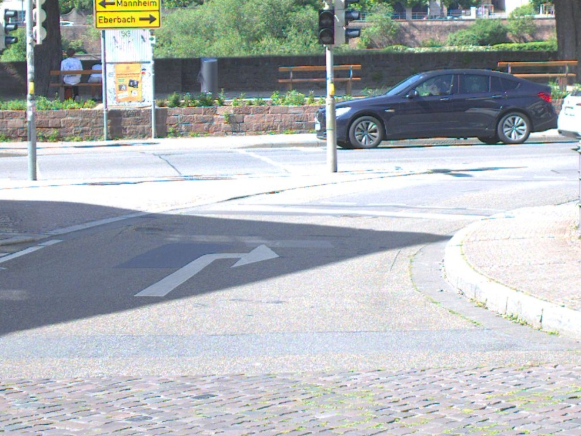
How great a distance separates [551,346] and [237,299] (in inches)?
153

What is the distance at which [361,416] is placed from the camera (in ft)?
32.2

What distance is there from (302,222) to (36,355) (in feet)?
37.3

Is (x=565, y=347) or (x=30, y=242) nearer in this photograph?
(x=565, y=347)

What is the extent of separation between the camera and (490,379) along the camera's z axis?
36.3 feet

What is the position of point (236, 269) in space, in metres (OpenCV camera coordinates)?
(-0.49, 0.46, 18.20)

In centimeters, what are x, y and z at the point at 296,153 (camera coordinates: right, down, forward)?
(11, -118, 3690)

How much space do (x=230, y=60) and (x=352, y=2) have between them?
15.4 meters

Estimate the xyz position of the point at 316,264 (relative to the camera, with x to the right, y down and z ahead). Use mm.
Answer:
(238, 426, 18702)

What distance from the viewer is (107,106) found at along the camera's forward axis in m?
45.3

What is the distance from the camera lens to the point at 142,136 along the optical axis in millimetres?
44114

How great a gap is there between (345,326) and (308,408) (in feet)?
11.5

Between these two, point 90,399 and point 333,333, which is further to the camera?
point 333,333

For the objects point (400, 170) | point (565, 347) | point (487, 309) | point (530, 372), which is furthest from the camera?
point (400, 170)

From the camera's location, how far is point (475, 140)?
39484mm

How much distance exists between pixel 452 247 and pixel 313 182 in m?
9.26

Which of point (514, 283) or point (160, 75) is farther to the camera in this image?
point (160, 75)

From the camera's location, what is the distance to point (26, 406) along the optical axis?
33.4 feet

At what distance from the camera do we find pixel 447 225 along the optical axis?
23266 millimetres

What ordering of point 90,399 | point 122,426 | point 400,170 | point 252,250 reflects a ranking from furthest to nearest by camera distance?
point 400,170 → point 252,250 → point 90,399 → point 122,426

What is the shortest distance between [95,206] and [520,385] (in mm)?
14794

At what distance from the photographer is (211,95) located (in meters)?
46.7

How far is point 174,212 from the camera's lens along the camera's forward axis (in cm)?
2472
